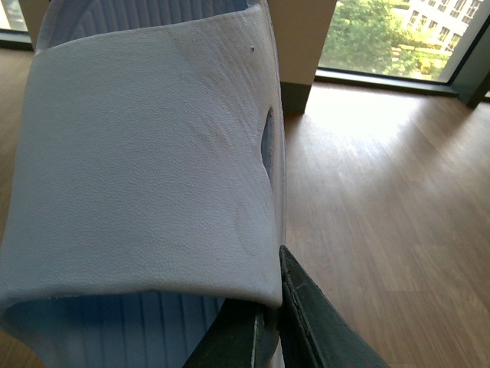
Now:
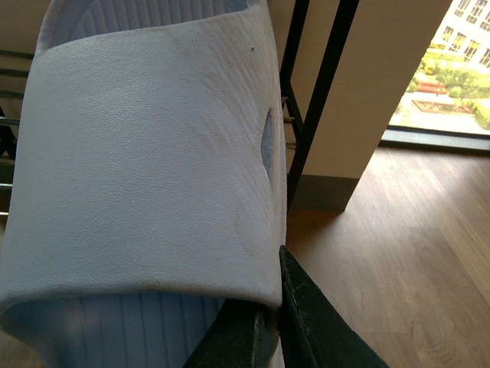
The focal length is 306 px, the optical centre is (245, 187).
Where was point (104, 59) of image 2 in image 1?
moved
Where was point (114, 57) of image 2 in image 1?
moved
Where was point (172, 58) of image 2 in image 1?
moved
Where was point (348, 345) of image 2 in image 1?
on the gripper
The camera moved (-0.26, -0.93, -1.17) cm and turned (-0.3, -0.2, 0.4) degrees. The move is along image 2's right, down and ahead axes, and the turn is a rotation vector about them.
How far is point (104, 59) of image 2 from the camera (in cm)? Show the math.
Match in image 1: it moved, so can't triangulate
Estimated depth: about 7.9 cm
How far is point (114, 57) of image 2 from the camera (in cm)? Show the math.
Match in image 1: it moved, so can't triangulate
Estimated depth: about 7.8 cm
